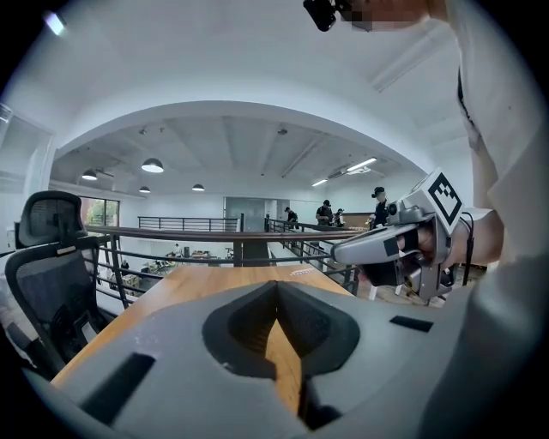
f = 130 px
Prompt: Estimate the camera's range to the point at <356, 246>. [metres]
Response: 0.14 m.

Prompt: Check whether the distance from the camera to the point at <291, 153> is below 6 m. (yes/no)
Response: Yes.

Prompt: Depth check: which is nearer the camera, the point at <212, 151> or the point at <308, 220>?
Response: The point at <212, 151>.

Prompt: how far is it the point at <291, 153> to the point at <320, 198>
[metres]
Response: 3.23 m.

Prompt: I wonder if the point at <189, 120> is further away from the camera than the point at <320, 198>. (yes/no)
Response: No.

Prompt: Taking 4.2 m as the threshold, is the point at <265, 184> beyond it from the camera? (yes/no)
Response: Yes.

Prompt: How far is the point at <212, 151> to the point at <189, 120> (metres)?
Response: 1.80 m.

